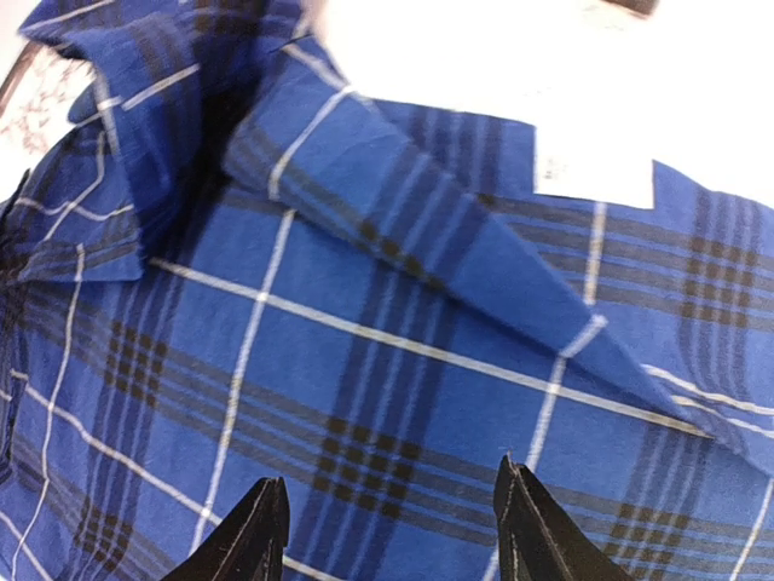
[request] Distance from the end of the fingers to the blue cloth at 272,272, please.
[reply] Around 0.11 m.
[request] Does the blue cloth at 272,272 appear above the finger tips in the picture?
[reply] Yes.
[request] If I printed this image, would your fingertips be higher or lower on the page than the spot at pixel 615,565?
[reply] Higher.
